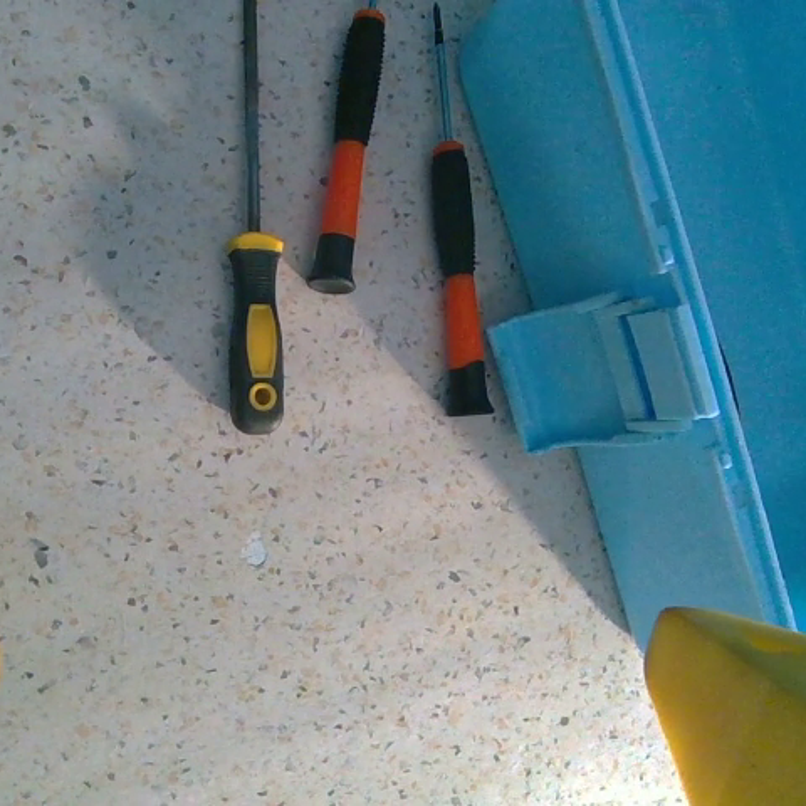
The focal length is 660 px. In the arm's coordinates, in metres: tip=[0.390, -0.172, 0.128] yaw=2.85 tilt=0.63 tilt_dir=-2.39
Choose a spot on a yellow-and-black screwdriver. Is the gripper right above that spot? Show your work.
Yellow-and-black screwdriver: at (254, 252)
Going straight down, the gripper lands at: (191, 534)
Gap right in the image ≈ 0.015 m
Gap up in the image ≈ 0.086 m
Image right, in the arm's axes = (cos(yaw), sin(yaw)) = (cos(2.85), sin(2.85)) = (-0.958, 0.287)
Image up, in the arm's axes = (-sin(yaw), cos(yaw)) = (-0.287, -0.958)
Move = gap right × image right + gap up × image up = 0.015 × (-0.958, 0.287) + 0.086 × (-0.287, -0.958) = (-0.039, -0.078) m
Target = tip + move = (0.390, -0.172) + (-0.039, -0.078) = (0.351, -0.250) m
Length of the move = √((-0.039)² + (-0.078)²) = 0.087 m
Lined up (within 0.02 m)? 0.087 ≥ 0.02, so no
